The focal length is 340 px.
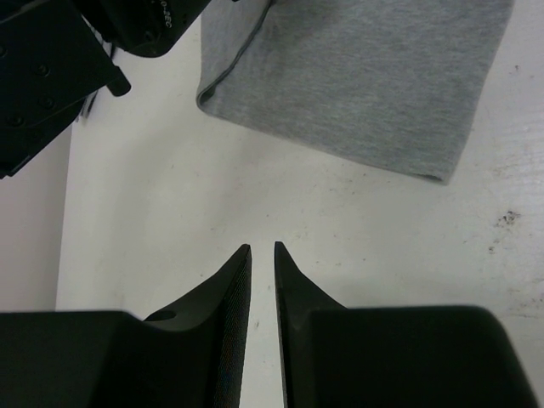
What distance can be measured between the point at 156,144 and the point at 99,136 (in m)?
0.203

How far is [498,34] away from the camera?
182 mm

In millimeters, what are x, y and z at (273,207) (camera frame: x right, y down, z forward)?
(0, 1, 281)

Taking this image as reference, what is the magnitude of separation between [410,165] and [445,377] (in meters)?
0.196

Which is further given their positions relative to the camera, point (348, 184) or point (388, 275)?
point (348, 184)

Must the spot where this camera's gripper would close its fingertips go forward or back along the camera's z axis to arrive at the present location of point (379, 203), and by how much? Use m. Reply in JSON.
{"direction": "forward", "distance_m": 0.070}

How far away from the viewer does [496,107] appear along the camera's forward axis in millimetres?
179

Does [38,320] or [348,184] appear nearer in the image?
[38,320]

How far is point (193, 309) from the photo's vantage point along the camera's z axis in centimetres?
7.8

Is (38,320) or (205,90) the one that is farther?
(205,90)

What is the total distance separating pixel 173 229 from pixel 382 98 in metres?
0.261

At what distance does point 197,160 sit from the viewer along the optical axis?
360mm

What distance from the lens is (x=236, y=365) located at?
0.308 feet

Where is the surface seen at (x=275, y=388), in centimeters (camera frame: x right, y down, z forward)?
(0.2, 14.3, 26.2)

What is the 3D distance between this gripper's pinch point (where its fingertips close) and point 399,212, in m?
0.105

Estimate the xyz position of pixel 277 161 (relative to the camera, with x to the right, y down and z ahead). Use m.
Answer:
(0.003, -0.038, 0.282)

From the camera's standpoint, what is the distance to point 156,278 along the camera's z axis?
0.395m

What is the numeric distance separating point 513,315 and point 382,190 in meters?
0.097

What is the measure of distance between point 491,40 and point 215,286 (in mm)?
200

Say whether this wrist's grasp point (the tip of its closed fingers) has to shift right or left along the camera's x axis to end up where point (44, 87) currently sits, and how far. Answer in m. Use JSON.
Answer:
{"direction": "left", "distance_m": 0.087}

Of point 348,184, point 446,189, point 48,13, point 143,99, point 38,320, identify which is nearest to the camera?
point 38,320

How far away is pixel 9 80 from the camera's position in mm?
125

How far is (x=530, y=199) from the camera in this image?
6.53 inches

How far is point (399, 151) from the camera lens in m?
0.213

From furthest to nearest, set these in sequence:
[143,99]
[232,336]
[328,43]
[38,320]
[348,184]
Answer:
[143,99]
[328,43]
[348,184]
[232,336]
[38,320]

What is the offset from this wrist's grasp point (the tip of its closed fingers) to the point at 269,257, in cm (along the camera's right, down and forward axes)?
(0.1, 2.3, 13.0)

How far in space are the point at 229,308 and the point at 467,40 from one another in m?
0.205
